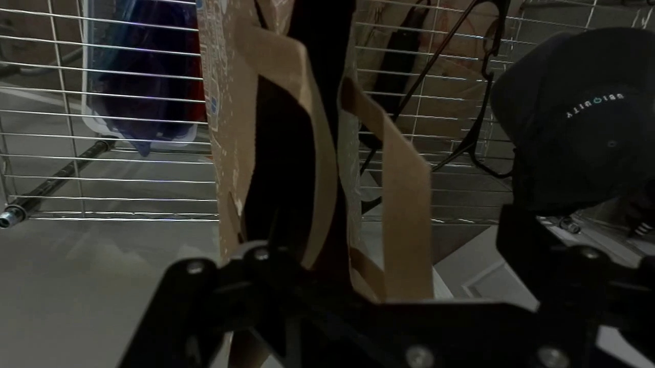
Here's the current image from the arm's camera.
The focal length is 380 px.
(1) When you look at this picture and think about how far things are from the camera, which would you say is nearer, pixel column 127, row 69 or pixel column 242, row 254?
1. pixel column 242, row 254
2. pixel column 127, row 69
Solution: 1. pixel column 242, row 254
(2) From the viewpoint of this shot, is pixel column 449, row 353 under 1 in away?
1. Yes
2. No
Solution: 2. No
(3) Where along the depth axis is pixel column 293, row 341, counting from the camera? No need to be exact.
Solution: 4 in.
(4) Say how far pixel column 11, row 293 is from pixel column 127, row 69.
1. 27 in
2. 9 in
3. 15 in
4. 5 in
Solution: 3. 15 in
